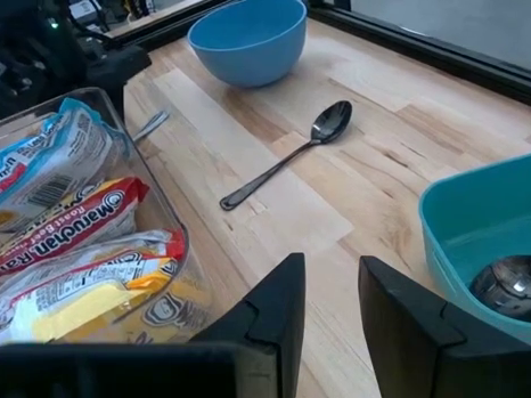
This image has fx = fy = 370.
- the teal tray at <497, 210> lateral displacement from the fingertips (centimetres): right: 13.4
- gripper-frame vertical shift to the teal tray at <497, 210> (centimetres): down: 4.1
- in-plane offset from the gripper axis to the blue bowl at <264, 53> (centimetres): left: 4.8 / up: 7.2
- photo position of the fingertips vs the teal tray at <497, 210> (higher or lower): lower
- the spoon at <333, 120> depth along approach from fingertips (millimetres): 291
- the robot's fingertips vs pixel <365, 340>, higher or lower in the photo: higher
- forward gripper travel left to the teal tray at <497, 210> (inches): 6.1
